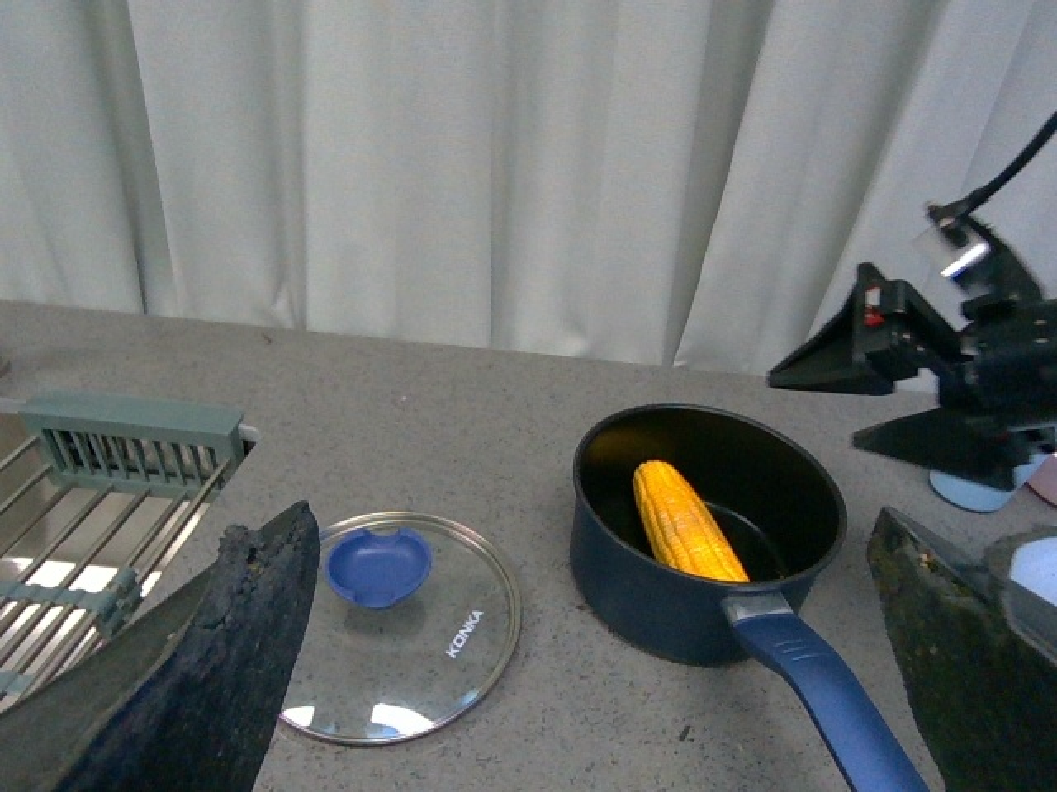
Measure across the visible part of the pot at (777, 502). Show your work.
Real size ≈ 13.5 cm
Opposite edges: (721, 664), (837, 488)
Apparent size = √((837 − 721)² + (664 − 488)²) = 211 px
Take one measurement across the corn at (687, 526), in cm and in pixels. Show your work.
Real size ≈ 4.4 cm
Opposite edges: (653, 547), (710, 513)
Apparent size = √((710 − 653)² + (547 − 513)²) = 66 px
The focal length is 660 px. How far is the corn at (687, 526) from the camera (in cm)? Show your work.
Distance from the camera = focal length × real size / apparent size = 660 × 4.4 / 66 = 44.0 cm
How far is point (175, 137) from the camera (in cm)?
60.8
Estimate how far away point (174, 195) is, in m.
0.64
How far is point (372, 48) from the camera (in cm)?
56.1
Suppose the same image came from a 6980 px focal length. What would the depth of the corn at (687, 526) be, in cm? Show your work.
Distance from the camera = focal length × real size / apparent size = 6980 × 4.4 / 66 = 465.3 cm
